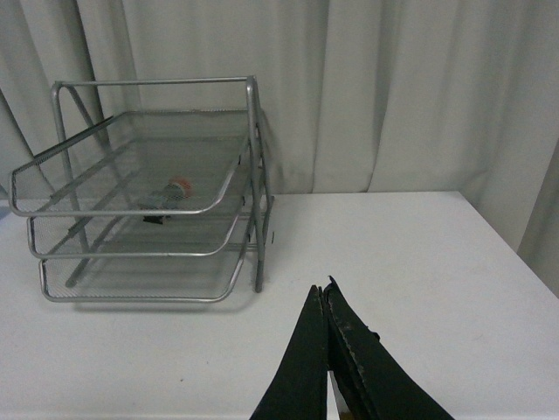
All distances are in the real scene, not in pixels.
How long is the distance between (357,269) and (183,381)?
284mm

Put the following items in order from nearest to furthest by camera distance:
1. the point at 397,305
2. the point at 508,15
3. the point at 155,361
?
the point at 155,361, the point at 397,305, the point at 508,15

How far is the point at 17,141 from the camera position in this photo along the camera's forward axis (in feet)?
2.25

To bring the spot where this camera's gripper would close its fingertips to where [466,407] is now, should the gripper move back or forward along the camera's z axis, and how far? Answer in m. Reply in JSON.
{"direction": "forward", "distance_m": 0.239}

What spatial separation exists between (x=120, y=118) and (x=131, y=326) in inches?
15.62

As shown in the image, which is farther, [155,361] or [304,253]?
[304,253]

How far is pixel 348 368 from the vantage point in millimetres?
71

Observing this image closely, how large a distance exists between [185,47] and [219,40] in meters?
0.06

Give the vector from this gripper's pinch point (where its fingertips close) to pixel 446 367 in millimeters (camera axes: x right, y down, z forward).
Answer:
(175, 145, 277)

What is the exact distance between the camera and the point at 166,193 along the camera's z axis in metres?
0.43

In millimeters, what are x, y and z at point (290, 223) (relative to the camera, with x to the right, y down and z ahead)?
(19, 17, 628)

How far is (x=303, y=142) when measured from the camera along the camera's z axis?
67.2cm

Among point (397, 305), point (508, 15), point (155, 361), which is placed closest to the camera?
point (155, 361)

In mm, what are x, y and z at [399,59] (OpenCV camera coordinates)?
(201, -261, 582)

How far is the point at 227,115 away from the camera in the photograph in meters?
0.64

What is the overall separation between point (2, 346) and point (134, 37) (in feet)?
1.62

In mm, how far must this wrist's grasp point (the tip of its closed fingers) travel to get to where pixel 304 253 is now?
461

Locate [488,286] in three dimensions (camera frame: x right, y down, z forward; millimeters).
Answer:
(291, 101, 482)

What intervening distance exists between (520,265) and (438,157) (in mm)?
252

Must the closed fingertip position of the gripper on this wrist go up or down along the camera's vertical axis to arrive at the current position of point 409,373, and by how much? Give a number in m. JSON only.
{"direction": "down", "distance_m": 0.149}

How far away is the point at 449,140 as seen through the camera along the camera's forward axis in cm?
65.1

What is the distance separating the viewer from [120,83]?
1.885 feet

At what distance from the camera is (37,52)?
0.60 meters

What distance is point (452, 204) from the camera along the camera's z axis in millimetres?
670

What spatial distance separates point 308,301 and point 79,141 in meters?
0.52

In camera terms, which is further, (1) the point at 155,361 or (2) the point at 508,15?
(2) the point at 508,15
